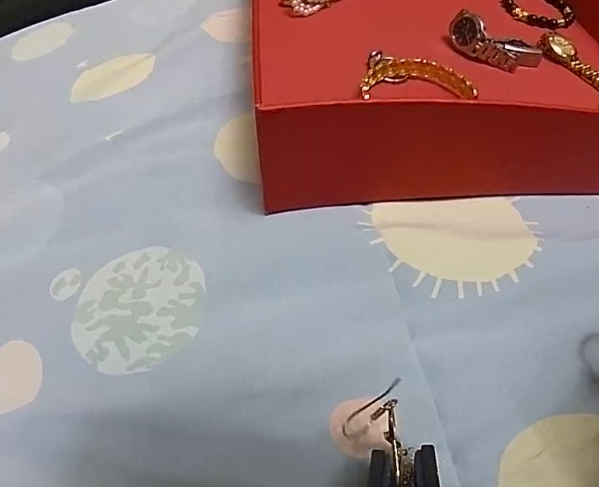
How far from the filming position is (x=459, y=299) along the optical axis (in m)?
0.156

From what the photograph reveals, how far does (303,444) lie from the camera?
0.425 feet

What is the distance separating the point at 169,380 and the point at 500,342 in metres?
0.108

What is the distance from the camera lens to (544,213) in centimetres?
17.9

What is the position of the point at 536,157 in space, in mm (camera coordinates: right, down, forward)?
(87, -36, 166)

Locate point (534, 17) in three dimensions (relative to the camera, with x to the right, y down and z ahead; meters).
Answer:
(0.150, -0.168, 0.284)

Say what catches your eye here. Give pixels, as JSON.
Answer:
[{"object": "dangling earring", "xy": [397, 446]}]

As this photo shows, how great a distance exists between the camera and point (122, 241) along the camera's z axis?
0.583 feet

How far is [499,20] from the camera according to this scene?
0.288 metres

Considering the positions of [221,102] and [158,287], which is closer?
[158,287]

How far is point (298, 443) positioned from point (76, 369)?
0.080 meters

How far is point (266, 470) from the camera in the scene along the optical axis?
12.6cm

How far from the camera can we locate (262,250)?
17.1 centimetres

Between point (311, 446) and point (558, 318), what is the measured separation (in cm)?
9.7

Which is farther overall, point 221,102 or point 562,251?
point 221,102

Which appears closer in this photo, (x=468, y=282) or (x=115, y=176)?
(x=468, y=282)

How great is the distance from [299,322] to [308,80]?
134mm

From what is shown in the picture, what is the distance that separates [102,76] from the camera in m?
0.252
